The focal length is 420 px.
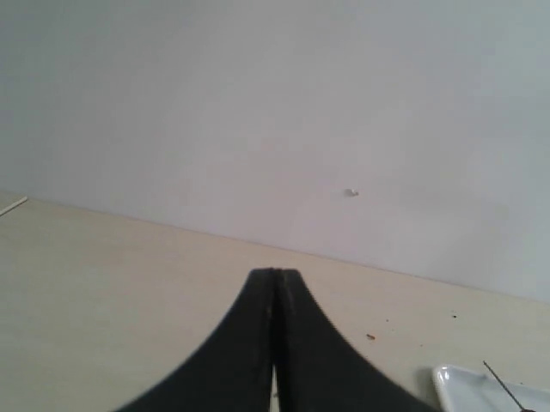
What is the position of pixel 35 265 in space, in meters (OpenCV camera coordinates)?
(-0.288, 0.096, 0.517)

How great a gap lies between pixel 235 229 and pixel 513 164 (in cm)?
44.9

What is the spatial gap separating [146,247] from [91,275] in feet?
0.34

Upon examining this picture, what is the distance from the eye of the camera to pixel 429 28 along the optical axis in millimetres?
594

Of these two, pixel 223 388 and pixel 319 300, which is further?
pixel 319 300

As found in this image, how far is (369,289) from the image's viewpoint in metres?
0.65

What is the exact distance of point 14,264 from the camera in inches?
20.06

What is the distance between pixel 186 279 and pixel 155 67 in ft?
1.00

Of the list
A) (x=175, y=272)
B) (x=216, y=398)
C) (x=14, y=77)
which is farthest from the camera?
(x=14, y=77)

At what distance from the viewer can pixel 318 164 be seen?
2.178 ft

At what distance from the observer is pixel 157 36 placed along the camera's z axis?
0.60 metres

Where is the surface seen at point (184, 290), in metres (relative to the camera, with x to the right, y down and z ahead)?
(-0.113, 0.131, 0.535)

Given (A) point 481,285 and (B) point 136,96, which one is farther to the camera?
(A) point 481,285

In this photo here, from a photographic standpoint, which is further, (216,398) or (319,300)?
(319,300)

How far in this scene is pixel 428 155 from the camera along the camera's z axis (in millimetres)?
657

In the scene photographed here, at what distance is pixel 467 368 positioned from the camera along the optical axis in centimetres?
51.2

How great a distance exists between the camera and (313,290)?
60.7cm

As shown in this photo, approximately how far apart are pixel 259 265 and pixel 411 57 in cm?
37.5

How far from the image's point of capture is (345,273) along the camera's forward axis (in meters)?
0.68

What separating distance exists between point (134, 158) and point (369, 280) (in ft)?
1.38

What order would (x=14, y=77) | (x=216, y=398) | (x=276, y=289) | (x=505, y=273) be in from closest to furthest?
(x=216, y=398)
(x=276, y=289)
(x=14, y=77)
(x=505, y=273)

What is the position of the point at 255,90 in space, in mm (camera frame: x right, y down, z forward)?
(-27, -142, 626)

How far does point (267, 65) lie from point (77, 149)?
1.053 ft
